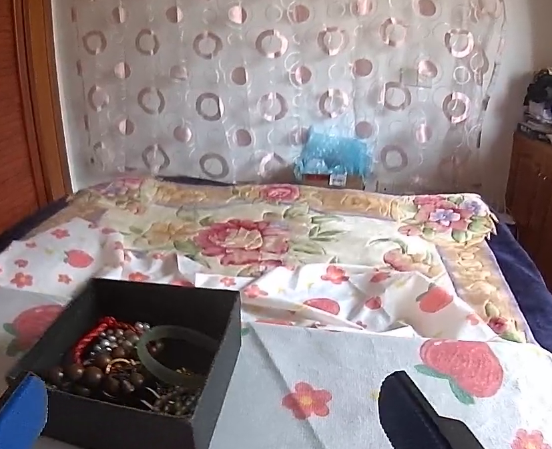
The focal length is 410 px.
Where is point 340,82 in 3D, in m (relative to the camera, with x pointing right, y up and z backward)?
(0.331, 0.701, -1.946)

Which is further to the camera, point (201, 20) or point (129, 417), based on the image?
point (201, 20)

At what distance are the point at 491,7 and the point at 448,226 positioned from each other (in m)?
1.31

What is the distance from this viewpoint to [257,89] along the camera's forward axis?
198.2 cm

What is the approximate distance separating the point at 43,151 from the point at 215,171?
1046mm

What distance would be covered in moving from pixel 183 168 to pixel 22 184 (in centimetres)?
108.4

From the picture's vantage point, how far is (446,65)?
179.1 centimetres

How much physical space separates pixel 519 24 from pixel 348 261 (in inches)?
66.75

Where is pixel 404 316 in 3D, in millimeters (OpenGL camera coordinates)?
(253, -172, -761)

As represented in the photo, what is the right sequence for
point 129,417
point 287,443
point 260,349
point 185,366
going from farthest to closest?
point 260,349 > point 185,366 > point 287,443 > point 129,417

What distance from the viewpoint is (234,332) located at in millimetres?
285

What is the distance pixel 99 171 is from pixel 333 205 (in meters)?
1.51

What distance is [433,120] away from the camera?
6.261ft

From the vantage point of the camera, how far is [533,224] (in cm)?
168.4

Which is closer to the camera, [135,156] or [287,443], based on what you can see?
[287,443]

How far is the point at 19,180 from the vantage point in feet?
3.72

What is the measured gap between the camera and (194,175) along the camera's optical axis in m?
2.18

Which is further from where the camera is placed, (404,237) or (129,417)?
(404,237)

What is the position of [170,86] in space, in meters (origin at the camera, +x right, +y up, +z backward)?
(-0.524, 0.723, -2.002)

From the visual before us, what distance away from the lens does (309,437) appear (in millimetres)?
243

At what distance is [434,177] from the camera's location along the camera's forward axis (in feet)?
6.60

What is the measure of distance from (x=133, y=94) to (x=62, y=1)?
72.0cm

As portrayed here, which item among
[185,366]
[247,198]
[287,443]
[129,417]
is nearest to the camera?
[129,417]
